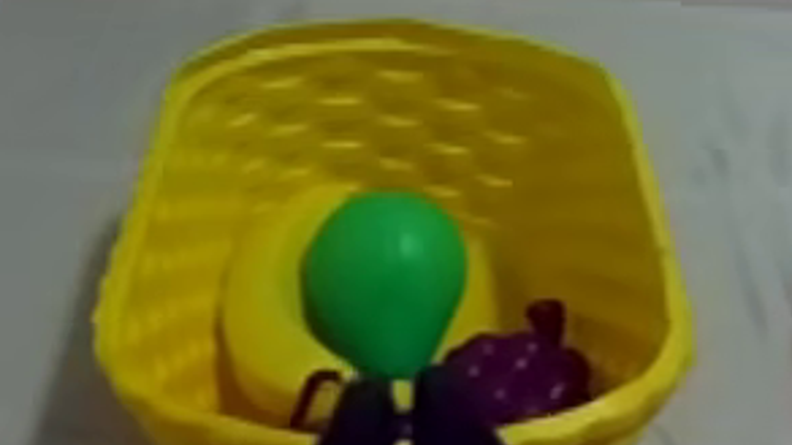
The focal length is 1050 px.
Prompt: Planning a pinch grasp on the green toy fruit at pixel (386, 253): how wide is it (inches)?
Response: ~2.5 inches

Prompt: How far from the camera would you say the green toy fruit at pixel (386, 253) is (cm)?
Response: ~40.6 centimetres

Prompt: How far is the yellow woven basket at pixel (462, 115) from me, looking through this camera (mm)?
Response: ~465 millimetres

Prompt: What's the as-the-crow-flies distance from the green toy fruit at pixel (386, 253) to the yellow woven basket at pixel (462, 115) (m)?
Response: ~0.088 metres

